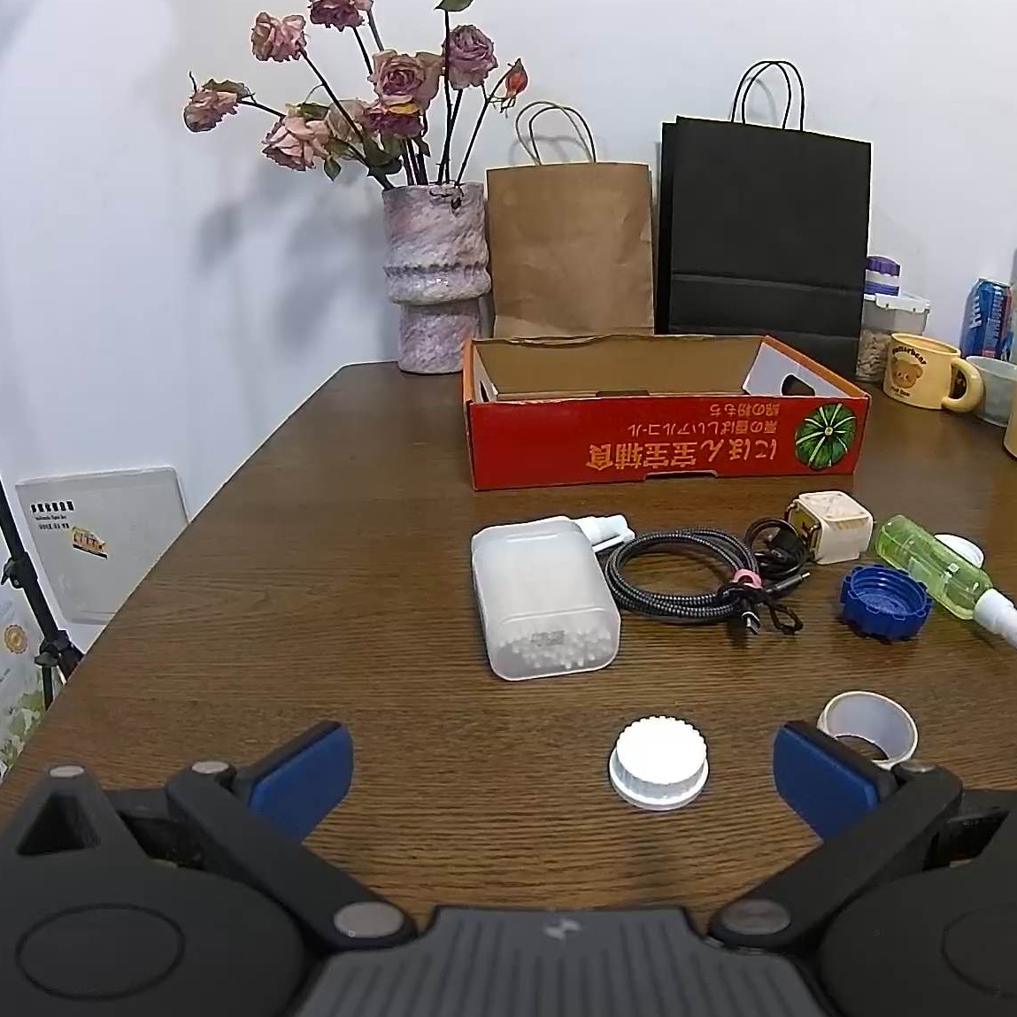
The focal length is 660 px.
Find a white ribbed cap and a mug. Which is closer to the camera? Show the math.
White ribbed cap: at (659, 764), depth ≈ 25.3 cm
Mug: at (923, 386), depth ≈ 71.2 cm
Compare the depths: 25.3 < 71.2
Closer to the camera: white ribbed cap
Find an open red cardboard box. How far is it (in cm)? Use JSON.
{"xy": [662, 448], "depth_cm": 49.7}
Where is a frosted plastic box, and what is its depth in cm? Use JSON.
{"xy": [544, 598], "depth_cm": 31.5}
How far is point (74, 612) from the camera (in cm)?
111.8
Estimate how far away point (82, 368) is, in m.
0.866
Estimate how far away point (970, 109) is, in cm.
66.9
